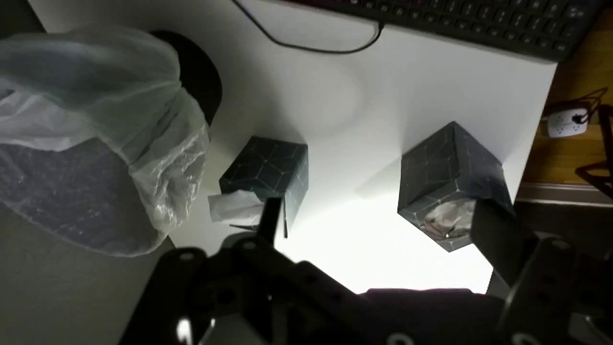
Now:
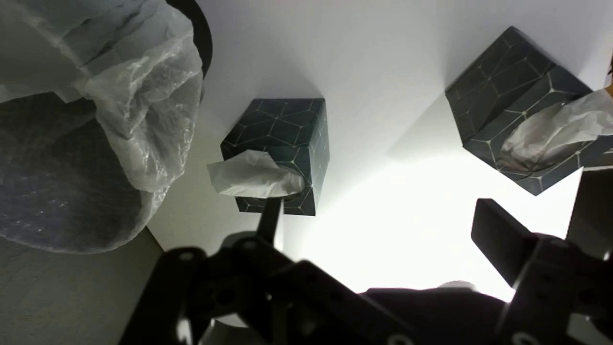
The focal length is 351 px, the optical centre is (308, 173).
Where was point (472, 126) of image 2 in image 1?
[406, 199]
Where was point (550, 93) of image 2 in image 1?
[457, 192]
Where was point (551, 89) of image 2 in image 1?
[457, 189]
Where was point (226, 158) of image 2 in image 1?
[223, 192]
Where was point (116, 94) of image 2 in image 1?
[150, 181]
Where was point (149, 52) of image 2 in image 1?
[173, 149]
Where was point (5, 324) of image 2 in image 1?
[41, 285]
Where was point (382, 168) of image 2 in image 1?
[350, 201]
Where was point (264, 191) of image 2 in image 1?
[248, 222]
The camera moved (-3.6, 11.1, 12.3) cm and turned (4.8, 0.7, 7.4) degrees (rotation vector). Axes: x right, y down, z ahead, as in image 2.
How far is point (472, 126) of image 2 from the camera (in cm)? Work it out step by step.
Match in image 1: (406, 199)
Lens distortion: small
Corrected for the turn = (406, 199) rotated by (-4.8, -0.7, -7.4) degrees = (407, 216)
Parallax in y = 216 - 126 = 90 px
Pixels from centre = 216 - 173 = 43 px
Depth = (focal length × move down - pixels from centre × move ahead) / parallax = (351 × 11.1 - 43 × 12.3) / 90 = (3896.1 - 528.9) / 90 = 3367.2 / 90 = 37.4 cm
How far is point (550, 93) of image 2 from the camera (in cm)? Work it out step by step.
Match in image 1: (457, 192)
Lens distortion: small
Corrected for the turn = (457, 192) rotated by (-4.8, -0.7, -7.4) degrees = (456, 202)
Parallax in y = 202 - 93 = 109 px
Pixels from centre = 202 - 173 = 29 px
Depth = (focal length × move down - pixels from centre × move ahead) / parallax = (351 × 11.1 - 29 × 12.3) / 109 = (3896.1 - 356.7) / 109 = 3539.4 / 109 = 32.5 cm
